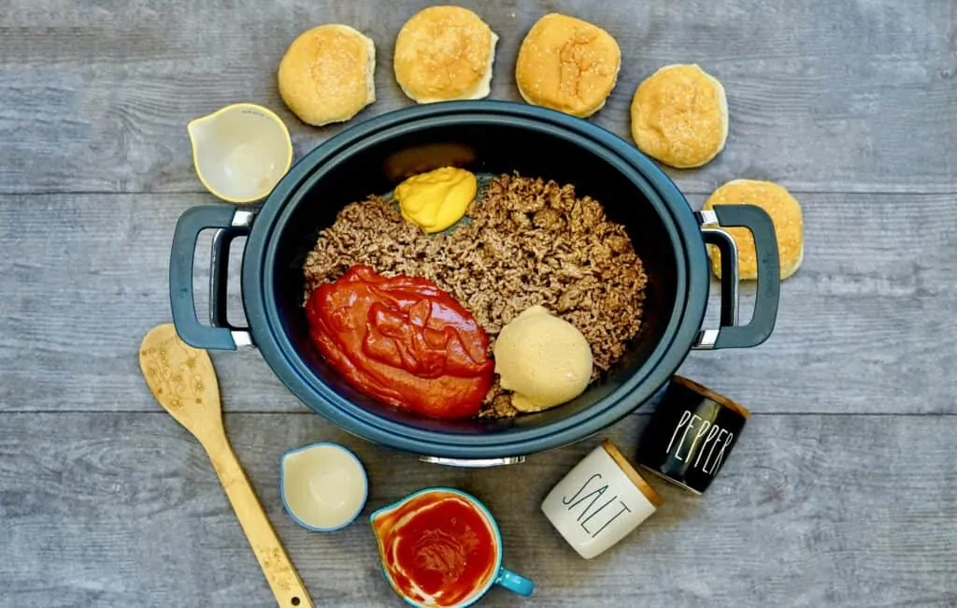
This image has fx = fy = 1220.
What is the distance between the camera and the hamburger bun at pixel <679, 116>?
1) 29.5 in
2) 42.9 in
2) 42.9 in
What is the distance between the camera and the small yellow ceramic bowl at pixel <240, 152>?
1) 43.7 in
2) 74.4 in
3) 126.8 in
1) 43.7 in
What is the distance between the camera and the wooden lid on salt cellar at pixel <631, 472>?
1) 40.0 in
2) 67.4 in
1) 40.0 in
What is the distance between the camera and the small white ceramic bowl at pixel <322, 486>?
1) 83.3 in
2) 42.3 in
2) 42.3 in
